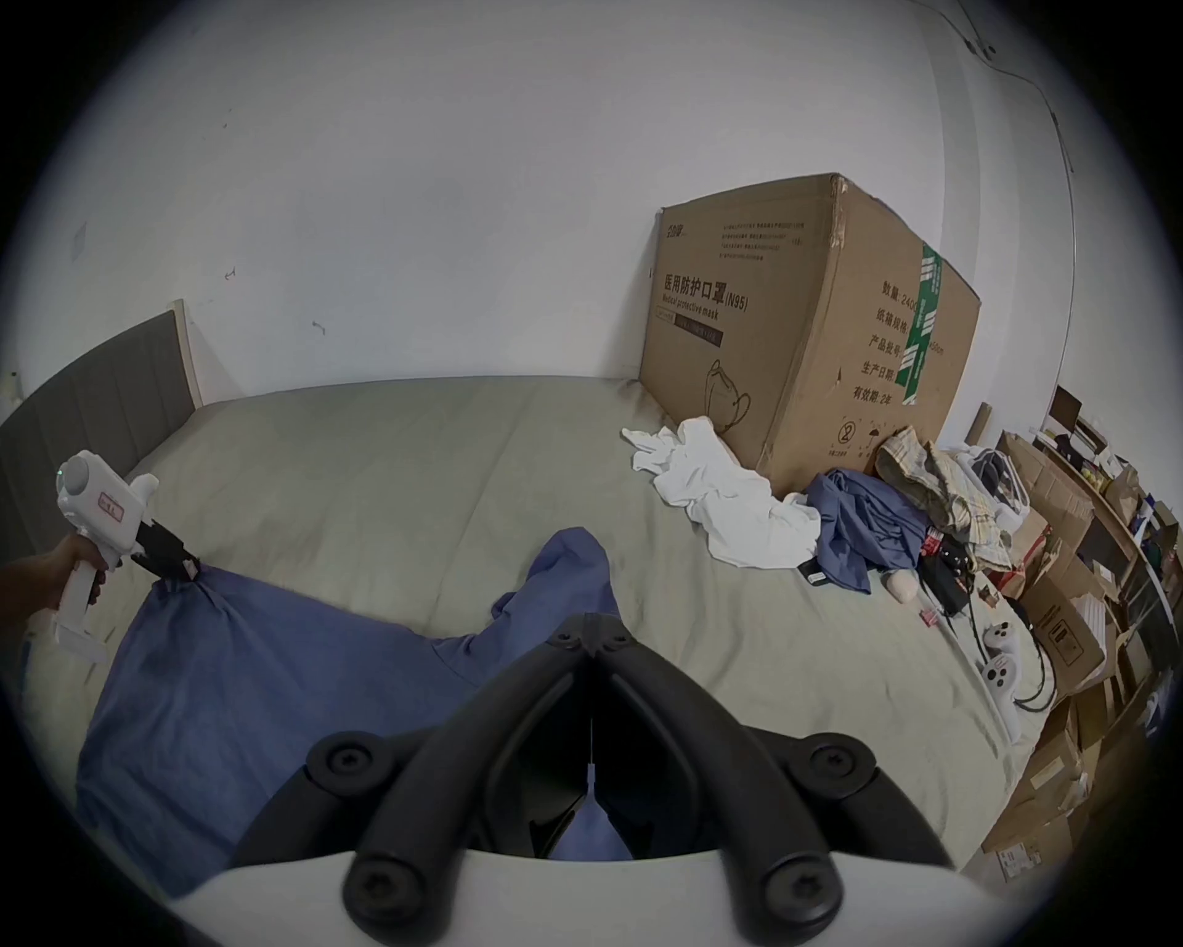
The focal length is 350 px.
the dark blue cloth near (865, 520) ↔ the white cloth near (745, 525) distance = 245 mm
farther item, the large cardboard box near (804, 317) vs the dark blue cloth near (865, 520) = the dark blue cloth
